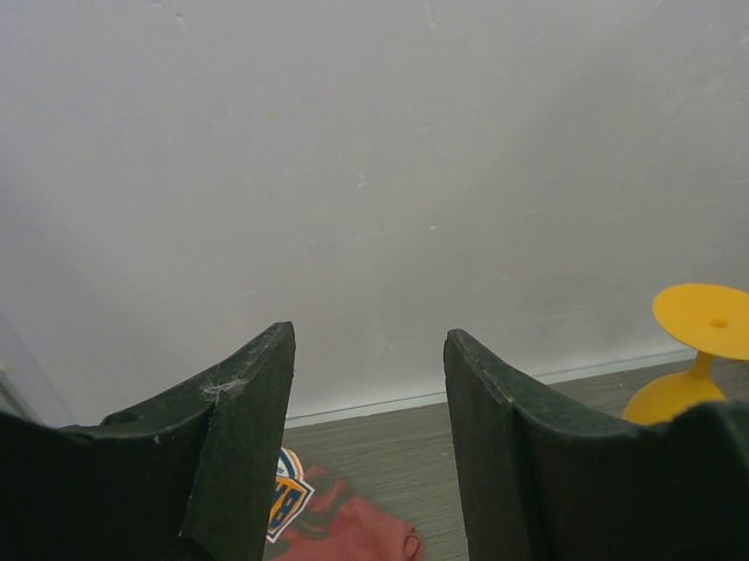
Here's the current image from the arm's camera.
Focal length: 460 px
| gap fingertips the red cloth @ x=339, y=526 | 356 mm |
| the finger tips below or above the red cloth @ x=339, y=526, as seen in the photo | above |
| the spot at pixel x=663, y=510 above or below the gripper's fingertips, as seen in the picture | below |
